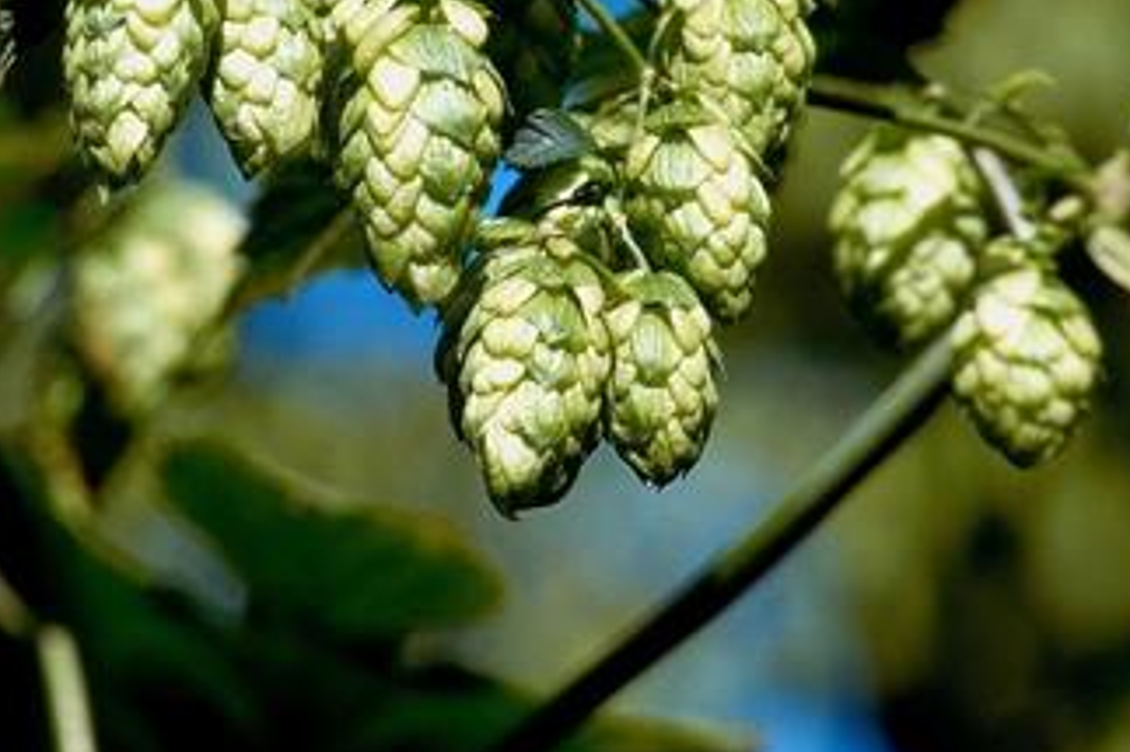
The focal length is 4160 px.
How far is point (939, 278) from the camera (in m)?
0.587
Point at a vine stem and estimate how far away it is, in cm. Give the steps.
Location: (939, 124)
Edge pixels: (809, 82), (1086, 176)
Apparent size = sqrt((1086 - 809)^2 + (176 - 82)^2) = 293 px
Physical size ≈ 4.1 cm
Depth = focal length * physical size / apparent size = 4160 * 4.1 / 293 = 58.2 cm
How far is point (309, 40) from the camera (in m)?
0.490
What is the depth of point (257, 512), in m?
0.748
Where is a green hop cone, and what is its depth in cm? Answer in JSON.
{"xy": [141, 22], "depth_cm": 47.6}
